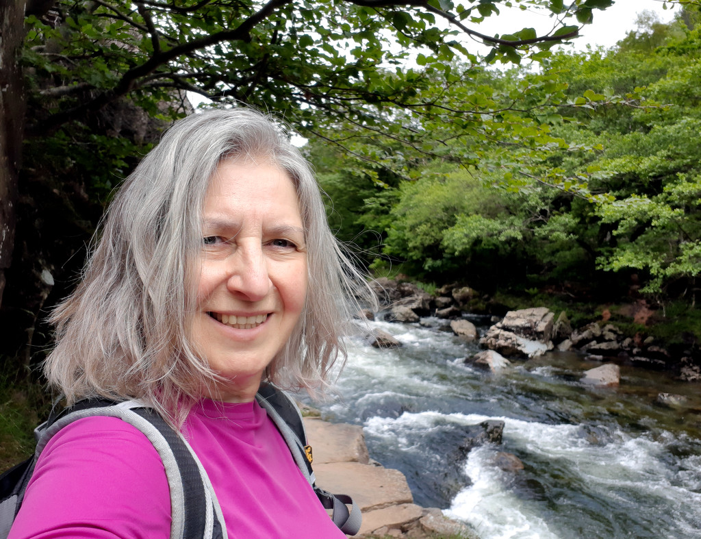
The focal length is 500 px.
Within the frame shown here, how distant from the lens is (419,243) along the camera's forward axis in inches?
791

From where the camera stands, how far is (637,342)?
12.6 m

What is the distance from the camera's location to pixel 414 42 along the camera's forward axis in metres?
2.84

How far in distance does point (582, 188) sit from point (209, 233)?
301 cm

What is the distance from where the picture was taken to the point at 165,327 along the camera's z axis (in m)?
0.95

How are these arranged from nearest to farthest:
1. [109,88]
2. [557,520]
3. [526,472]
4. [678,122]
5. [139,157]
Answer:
[109,88] < [139,157] < [557,520] < [526,472] < [678,122]

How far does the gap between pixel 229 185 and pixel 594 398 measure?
31.6 feet

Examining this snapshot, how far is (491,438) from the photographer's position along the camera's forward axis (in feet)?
22.9

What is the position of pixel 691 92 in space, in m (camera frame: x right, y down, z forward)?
(7.07, -3.67, 10.30)

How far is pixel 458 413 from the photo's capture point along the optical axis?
26.7ft

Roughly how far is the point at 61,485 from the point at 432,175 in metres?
3.94

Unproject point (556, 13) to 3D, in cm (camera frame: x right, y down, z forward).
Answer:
(88, -109, 212)

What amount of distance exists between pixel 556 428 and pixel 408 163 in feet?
17.9

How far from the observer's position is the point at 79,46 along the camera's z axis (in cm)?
314

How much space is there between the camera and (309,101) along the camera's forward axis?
375 cm

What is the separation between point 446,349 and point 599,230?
269 inches

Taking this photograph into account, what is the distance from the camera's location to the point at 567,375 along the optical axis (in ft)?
34.5

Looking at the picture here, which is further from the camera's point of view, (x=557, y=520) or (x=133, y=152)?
(x=557, y=520)

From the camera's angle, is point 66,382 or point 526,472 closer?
point 66,382

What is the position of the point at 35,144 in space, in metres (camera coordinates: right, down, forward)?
(-2.39, -0.95, 3.77)

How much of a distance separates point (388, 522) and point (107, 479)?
3.89 m

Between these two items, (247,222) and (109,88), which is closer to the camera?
(247,222)

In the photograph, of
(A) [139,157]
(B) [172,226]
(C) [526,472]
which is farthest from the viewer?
(C) [526,472]
